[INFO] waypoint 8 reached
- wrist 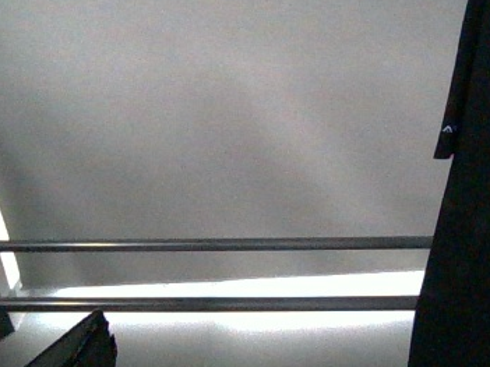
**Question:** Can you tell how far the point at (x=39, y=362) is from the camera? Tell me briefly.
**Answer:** The point at (x=39, y=362) is at a depth of 8.0 cm.

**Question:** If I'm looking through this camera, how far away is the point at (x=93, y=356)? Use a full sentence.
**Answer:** The distance from the camera to the point at (x=93, y=356) comes out to 9.7 cm.

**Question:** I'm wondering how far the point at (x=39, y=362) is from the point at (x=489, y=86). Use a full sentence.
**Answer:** distance from the point at (x=489, y=86) to the point at (x=39, y=362) is roughly 65.0 cm

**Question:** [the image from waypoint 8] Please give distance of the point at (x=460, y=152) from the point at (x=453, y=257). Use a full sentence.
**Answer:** The Euclidean distance from the point at (x=460, y=152) to the point at (x=453, y=257) measures 15.7 cm.

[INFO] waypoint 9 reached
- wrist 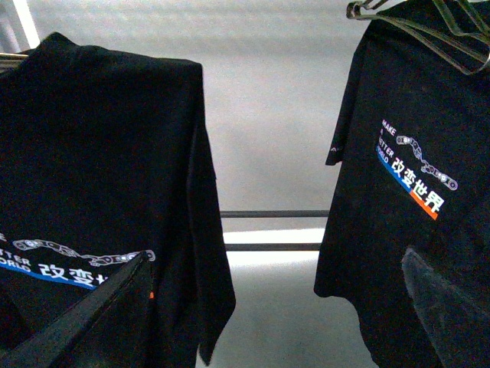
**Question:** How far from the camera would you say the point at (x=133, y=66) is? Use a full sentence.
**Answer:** In camera coordinates, the point at (x=133, y=66) has a depth of 22.3 cm.

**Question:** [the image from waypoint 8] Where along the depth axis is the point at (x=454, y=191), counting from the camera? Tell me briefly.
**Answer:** The depth of the point at (x=454, y=191) is 71.9 cm.

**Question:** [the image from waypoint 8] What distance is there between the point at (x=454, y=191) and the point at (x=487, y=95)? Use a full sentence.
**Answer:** The point at (x=454, y=191) and the point at (x=487, y=95) sit about 14.1 cm from each other.

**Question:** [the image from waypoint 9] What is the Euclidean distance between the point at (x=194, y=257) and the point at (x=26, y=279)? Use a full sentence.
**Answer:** The straight-line distance between the point at (x=194, y=257) and the point at (x=26, y=279) is 23.5 cm.

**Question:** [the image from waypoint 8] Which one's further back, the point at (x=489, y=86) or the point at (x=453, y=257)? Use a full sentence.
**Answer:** Of the point at (x=489, y=86) and the point at (x=453, y=257), the one with the larger depth is the point at (x=453, y=257).

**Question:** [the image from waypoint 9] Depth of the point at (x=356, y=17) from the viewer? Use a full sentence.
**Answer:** Seen from the camera, the point at (x=356, y=17) lies at a depth of 57.0 cm.

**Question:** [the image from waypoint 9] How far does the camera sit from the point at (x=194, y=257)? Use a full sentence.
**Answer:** From where the picture was taken, the point at (x=194, y=257) is about 31.1 cm away.

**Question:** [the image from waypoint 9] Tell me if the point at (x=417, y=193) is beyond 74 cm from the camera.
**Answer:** no

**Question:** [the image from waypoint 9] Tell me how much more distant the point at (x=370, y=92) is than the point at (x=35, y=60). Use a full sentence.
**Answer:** From the viewpoint, the point at (x=370, y=92) is farther than the point at (x=35, y=60) by approximately 39.3 cm.

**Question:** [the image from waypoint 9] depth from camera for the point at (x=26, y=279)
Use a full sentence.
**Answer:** Seen from the camera, the point at (x=26, y=279) lies at a depth of 37.6 cm.

